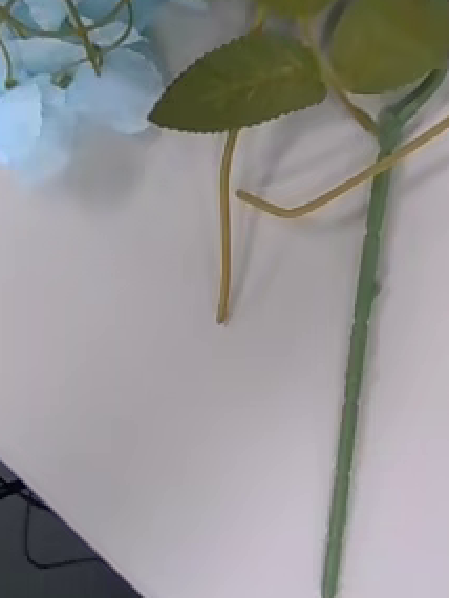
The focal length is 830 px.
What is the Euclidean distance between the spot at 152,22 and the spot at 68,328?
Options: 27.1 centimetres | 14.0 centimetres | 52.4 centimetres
14.0 centimetres
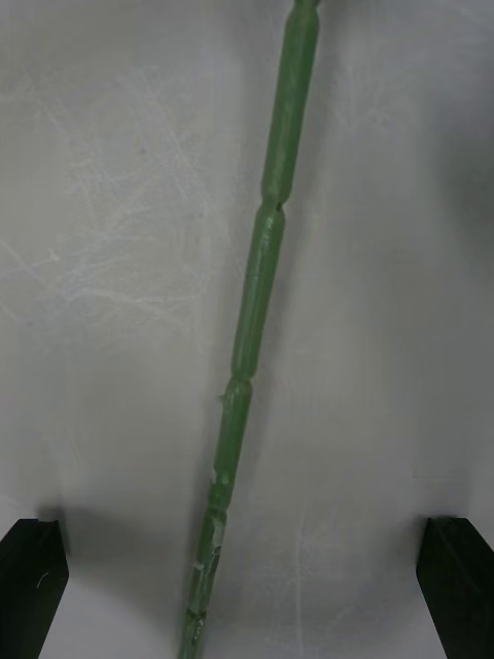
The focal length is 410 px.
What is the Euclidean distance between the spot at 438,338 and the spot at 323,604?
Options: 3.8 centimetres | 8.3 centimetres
8.3 centimetres
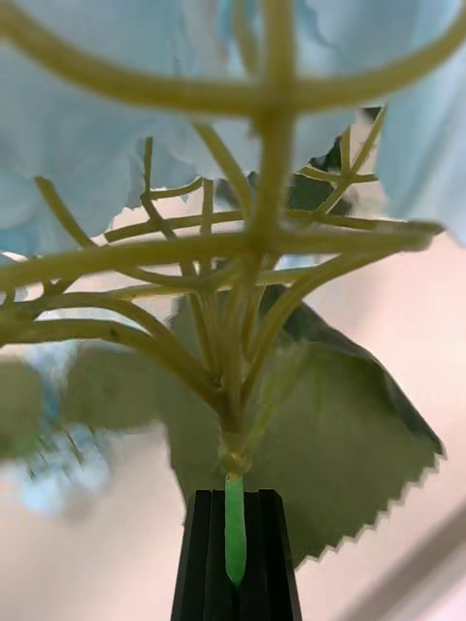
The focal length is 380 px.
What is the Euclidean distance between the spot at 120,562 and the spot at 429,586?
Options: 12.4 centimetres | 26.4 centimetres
26.4 centimetres
